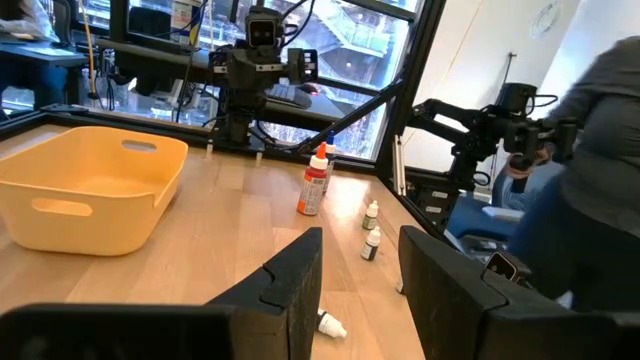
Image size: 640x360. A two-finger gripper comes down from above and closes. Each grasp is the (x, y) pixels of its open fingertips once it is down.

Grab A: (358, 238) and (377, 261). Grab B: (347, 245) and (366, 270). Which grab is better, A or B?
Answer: A

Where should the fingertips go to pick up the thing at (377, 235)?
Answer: [[362, 243], [380, 256]]

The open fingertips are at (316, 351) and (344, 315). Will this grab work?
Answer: Yes

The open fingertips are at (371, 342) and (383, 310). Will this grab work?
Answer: No

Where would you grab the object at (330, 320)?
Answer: [[313, 341], [347, 322]]

